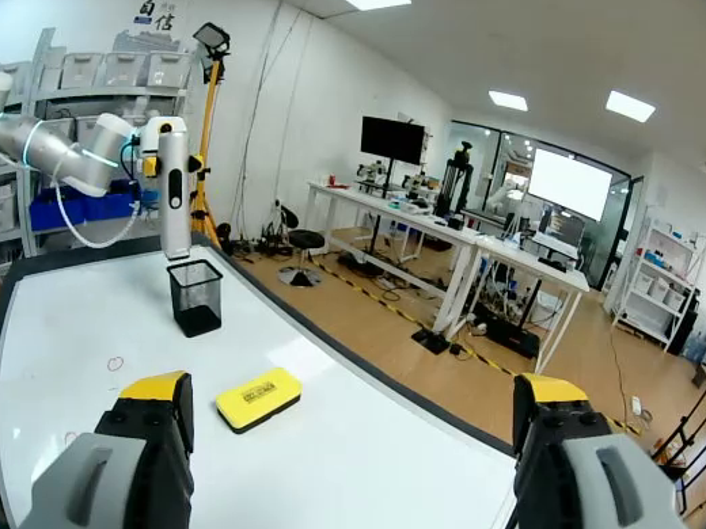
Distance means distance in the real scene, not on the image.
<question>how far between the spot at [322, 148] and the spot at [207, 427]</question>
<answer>About 3.283 m apart.</answer>
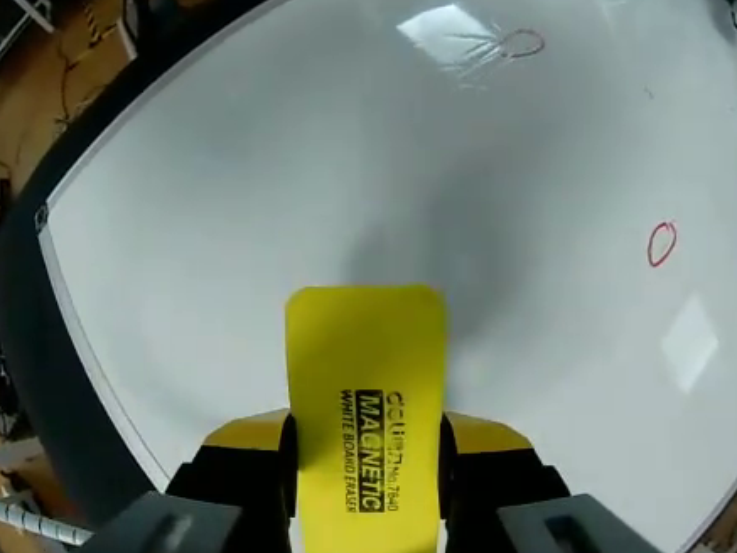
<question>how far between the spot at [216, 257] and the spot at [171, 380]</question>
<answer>About 0.080 m apart.</answer>
